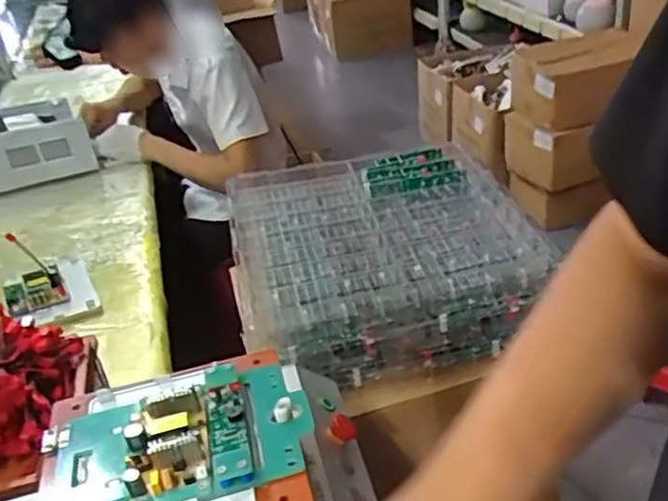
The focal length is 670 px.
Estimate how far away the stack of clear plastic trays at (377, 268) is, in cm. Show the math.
Endpoints: (234, 256), (562, 256)
Actual size: about 45.3 cm
Size in the image = 562 - 234 = 328 px
Depth = focal length * actual size / size in the image = 670 * 45.3 / 328 = 92.5 cm
